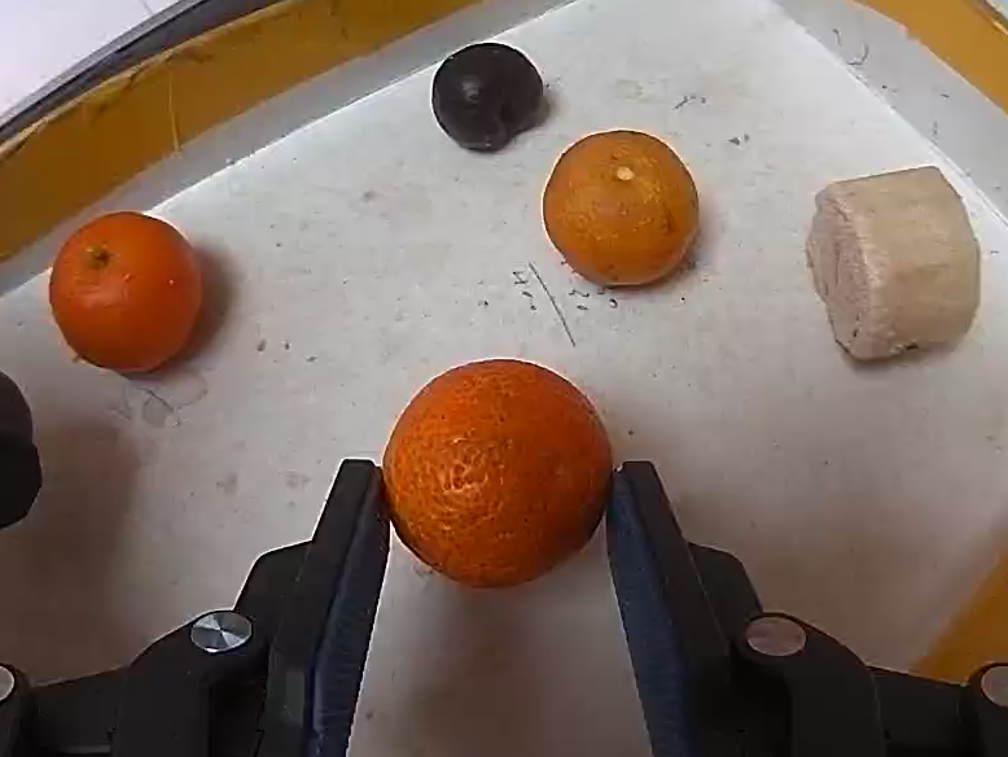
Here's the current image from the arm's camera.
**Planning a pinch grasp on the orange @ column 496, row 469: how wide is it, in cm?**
about 3.4 cm

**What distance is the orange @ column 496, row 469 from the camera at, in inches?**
about 4.2 in

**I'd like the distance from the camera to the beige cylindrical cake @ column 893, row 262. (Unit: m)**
about 0.131 m

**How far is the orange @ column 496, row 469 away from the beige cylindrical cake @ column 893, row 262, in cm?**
about 8.2 cm

